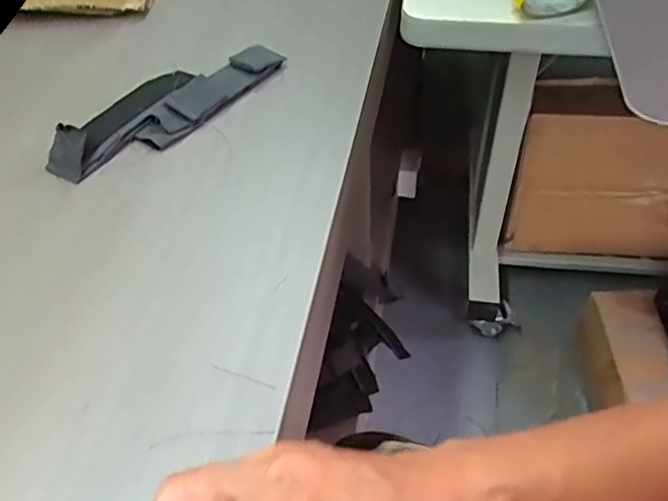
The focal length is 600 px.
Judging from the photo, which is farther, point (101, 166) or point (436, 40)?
point (436, 40)

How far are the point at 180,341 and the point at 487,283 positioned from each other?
833mm

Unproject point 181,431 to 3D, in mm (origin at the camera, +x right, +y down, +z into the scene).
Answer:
(-105, 125, 417)

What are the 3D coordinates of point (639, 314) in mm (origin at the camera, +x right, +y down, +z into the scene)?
(545, 115, 1072)

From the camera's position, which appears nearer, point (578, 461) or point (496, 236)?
point (578, 461)

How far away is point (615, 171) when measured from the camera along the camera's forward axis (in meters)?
1.174

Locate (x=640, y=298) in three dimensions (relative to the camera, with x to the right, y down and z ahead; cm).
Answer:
(55.5, 8.7, 108.9)

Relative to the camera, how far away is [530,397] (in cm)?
118.0

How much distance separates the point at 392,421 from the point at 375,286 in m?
0.251

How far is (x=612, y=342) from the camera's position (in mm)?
1075

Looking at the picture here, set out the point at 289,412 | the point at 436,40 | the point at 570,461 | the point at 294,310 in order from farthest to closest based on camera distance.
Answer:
the point at 436,40 > the point at 294,310 > the point at 289,412 > the point at 570,461

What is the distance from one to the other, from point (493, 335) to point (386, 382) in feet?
0.883

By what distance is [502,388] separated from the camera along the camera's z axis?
1184 mm

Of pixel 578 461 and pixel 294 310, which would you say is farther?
pixel 294 310

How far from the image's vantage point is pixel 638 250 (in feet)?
4.006

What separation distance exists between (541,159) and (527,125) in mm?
106

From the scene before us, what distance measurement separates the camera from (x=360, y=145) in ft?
3.095

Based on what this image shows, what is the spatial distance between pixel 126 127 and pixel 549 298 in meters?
1.039

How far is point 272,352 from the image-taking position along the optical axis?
1.509 feet

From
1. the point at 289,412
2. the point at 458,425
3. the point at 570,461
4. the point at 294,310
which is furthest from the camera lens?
the point at 458,425

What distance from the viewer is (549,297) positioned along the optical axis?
135.5 centimetres

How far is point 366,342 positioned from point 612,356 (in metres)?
0.444

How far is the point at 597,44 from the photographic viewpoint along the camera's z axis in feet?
2.422
